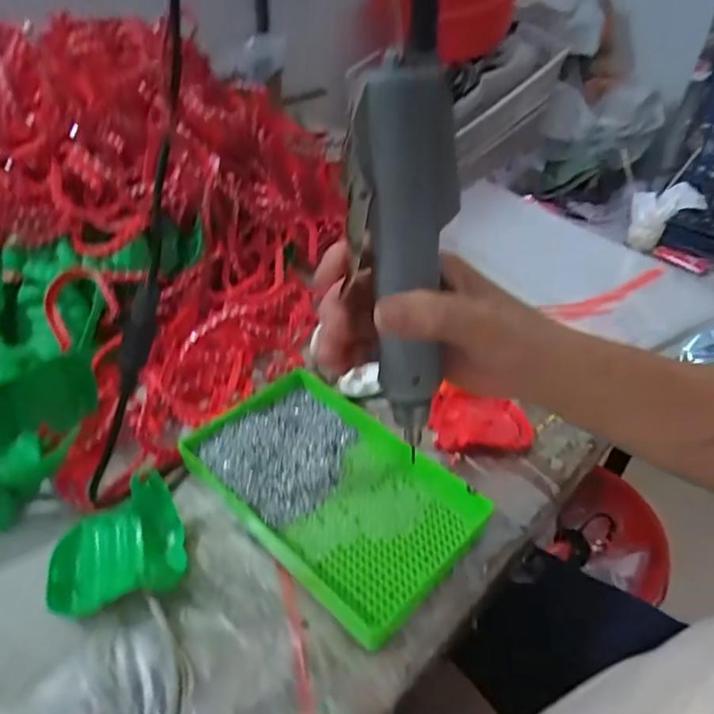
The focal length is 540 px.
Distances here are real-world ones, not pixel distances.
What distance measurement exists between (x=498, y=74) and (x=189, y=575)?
1486 millimetres

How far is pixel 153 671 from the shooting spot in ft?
1.210

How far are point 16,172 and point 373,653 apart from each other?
0.637 meters

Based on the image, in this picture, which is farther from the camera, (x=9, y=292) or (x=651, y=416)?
(x=9, y=292)

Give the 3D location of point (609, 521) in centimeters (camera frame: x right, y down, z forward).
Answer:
(46.6, 30.4, 98.9)

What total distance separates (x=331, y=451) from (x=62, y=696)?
0.264 metres

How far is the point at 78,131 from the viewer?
2.087 feet

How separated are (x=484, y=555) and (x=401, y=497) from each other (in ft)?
0.271

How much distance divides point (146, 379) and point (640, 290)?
0.636 meters

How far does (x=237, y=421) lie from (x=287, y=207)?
36.1cm

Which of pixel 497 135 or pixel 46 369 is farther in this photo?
pixel 497 135

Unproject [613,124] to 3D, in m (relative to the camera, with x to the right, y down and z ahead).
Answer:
(0.764, -0.693, 1.596)

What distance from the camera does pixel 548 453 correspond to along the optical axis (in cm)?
52.0

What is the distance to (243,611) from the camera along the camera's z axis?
400 millimetres

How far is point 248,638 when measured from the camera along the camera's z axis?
38.4 cm

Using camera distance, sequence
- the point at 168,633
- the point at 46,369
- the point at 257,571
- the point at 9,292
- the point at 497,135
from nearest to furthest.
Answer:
1. the point at 168,633
2. the point at 257,571
3. the point at 46,369
4. the point at 9,292
5. the point at 497,135

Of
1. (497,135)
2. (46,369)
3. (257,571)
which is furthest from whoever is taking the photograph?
(497,135)

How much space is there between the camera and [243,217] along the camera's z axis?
27.88 inches

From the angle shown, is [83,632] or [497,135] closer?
[83,632]

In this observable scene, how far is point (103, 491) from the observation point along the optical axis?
47.4cm

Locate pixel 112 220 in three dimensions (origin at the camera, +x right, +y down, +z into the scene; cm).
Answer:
(-28.0, -15.6, 61.2)

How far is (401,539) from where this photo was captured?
433 millimetres

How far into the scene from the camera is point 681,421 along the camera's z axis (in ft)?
1.031
